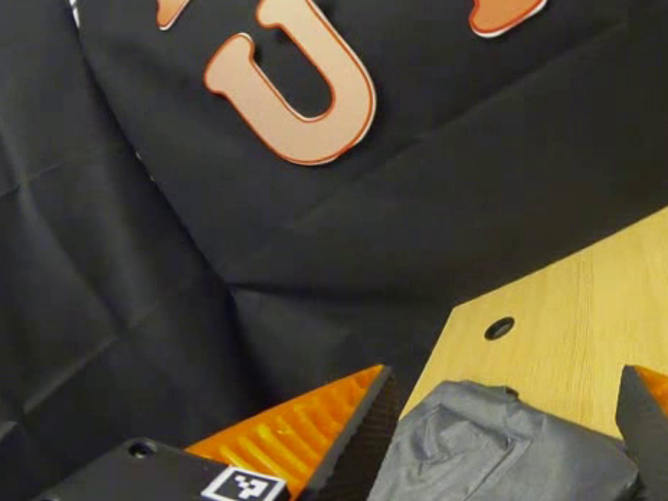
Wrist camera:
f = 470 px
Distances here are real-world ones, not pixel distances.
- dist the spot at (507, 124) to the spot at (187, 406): 887 mm
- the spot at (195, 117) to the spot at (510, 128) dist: 628 mm
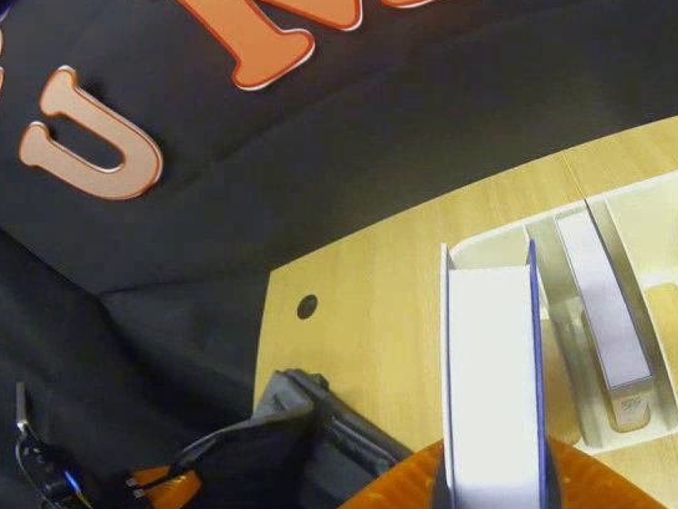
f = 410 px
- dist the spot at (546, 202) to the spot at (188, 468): 651 mm
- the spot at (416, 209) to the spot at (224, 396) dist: 771 mm
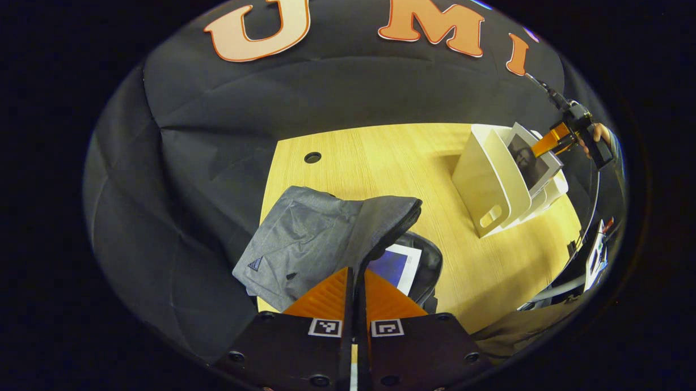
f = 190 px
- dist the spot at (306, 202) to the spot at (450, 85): 677 mm
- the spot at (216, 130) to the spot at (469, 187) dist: 851 mm
